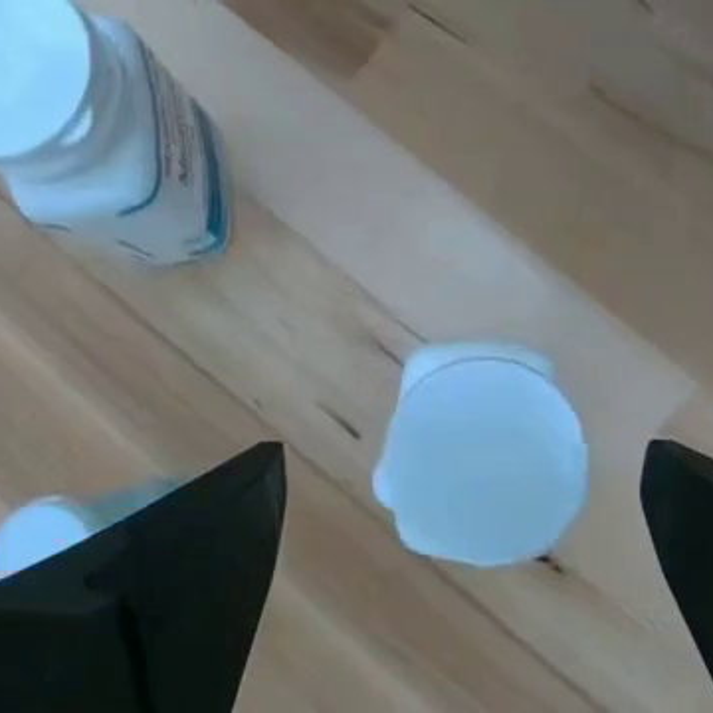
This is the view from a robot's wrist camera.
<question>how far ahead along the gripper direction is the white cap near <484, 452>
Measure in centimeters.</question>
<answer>I'd say 1.1 centimeters.</answer>
